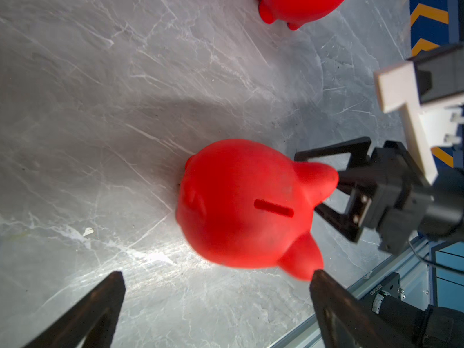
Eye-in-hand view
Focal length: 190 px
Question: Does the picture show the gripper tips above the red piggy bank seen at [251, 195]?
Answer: No.

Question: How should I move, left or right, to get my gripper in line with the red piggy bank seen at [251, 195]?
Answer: Right.

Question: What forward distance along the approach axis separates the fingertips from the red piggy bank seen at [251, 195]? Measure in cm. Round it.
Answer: Roughly 4 centimeters.

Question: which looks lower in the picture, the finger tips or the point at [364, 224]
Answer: The finger tips.

